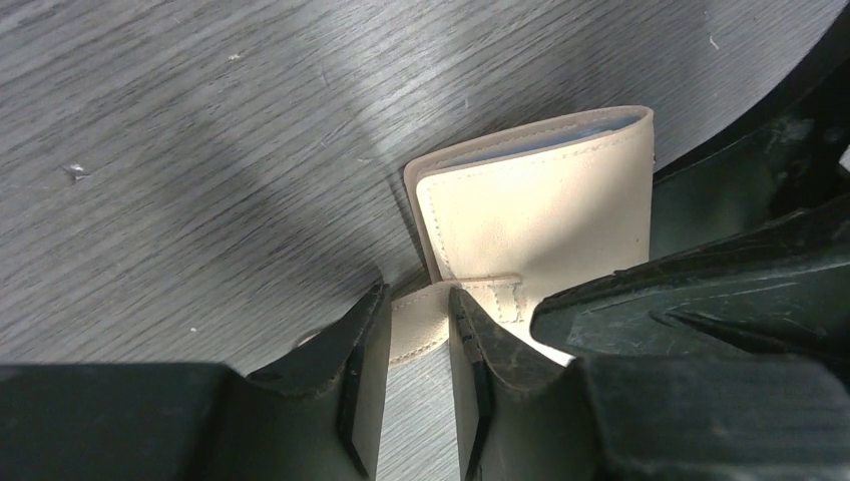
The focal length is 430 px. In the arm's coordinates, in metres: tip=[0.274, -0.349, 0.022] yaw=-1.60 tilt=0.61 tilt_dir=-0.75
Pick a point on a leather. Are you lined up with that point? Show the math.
Leather: at (532, 195)
Where the gripper would land if lowered straight down: (415, 294)
Error right in the picture ≈ 0.032 m
Error up in the picture ≈ 0.036 m
Picture right, in the arm's axes = (cos(yaw), sin(yaw)) = (cos(-1.60), sin(-1.60)) = (-0.029, -1.000)
Picture up, in the arm's axes = (-sin(yaw), cos(yaw)) = (1.000, -0.029)
Move = error right × picture right + error up × picture up = 0.032 × (-0.029, -1.000) + 0.036 × (1.000, -0.029) = (0.035, -0.033) m
Target = tip + move = (0.274, -0.349) + (0.035, -0.033) = (0.309, -0.382) m
Distance to move = √(0.035² + (-0.033)²) = 0.048 m
Lined up (within 0.02 m)? 0.048 ≥ 0.02, so no
